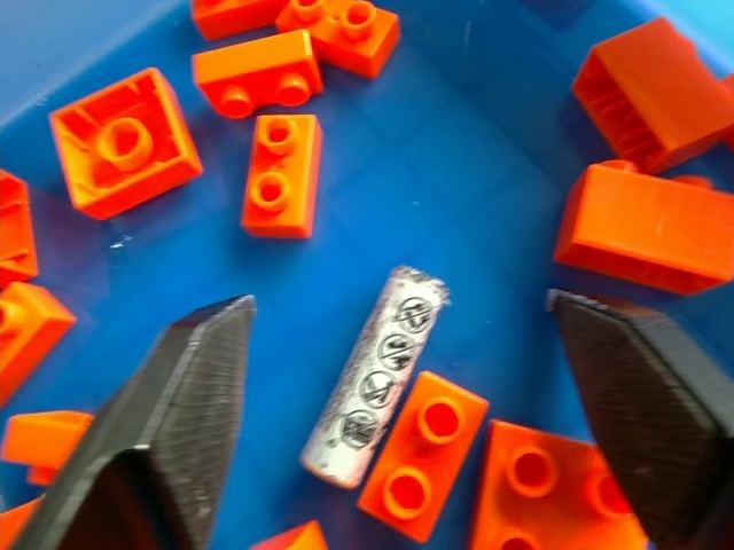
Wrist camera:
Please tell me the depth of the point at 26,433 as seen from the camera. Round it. 10cm
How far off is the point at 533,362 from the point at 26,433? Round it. 12cm
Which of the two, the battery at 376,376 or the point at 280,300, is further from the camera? The point at 280,300
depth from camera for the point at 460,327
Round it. 11cm
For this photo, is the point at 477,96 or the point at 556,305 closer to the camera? The point at 556,305
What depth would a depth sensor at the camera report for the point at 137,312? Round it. 13cm
